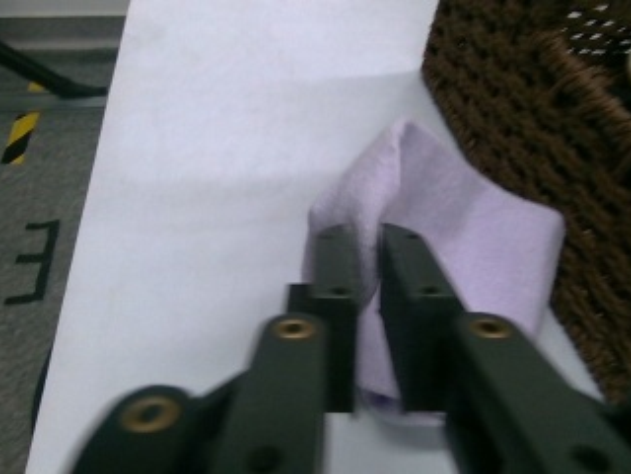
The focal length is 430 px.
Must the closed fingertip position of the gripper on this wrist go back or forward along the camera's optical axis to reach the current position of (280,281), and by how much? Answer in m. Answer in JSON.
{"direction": "forward", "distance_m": 0.062}

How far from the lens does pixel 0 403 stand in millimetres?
711

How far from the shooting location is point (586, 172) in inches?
5.92

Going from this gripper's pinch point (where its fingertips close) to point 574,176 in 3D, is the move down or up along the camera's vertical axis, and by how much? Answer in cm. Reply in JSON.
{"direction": "up", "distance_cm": 2.9}

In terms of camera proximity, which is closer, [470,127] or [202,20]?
[470,127]

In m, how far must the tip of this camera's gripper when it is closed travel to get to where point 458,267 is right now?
0.065

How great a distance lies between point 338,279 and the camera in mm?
84

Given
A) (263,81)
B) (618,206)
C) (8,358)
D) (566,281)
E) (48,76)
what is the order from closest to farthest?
(618,206)
(566,281)
(263,81)
(8,358)
(48,76)

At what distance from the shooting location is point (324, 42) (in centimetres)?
28.3

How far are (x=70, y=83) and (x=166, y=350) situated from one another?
1231mm

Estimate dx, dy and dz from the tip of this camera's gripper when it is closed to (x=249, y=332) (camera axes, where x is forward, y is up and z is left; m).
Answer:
(0.048, -0.030, 0.036)

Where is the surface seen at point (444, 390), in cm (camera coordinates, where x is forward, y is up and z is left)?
(7.7, -2.8, -2.3)

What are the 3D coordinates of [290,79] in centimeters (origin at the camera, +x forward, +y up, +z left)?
(25.6, 9.4, 1.5)

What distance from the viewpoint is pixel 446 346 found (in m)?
0.075

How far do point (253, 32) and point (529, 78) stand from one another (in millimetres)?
185

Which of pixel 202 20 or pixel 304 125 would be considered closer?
pixel 304 125

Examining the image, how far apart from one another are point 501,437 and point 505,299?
11.3 centimetres

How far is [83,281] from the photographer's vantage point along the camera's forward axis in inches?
6.65

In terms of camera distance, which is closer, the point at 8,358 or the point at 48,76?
the point at 8,358

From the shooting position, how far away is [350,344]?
0.079 metres

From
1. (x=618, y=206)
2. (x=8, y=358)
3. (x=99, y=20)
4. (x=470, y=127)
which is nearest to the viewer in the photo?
(x=618, y=206)

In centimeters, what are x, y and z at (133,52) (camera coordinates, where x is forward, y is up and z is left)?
(26.2, 11.4, 11.3)

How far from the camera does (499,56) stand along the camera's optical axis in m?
0.189

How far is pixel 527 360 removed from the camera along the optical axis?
0.206ft

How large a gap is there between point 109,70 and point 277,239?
129.3cm

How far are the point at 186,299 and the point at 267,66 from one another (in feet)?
0.532
